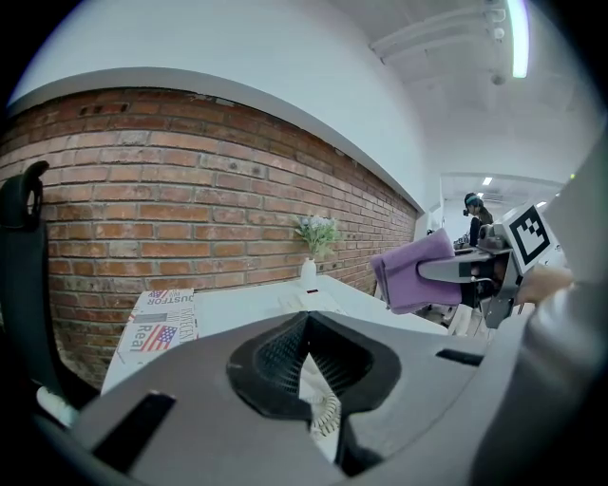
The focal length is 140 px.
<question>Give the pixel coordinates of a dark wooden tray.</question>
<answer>No dark wooden tray in view</answer>
<question>Where in the image do you see the tabletop, and how far from the camera (in mm)?</question>
<answer>(389, 316), 410 mm</answer>
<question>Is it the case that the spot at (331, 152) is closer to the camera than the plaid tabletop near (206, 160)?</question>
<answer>Plaid tabletop not visible</answer>
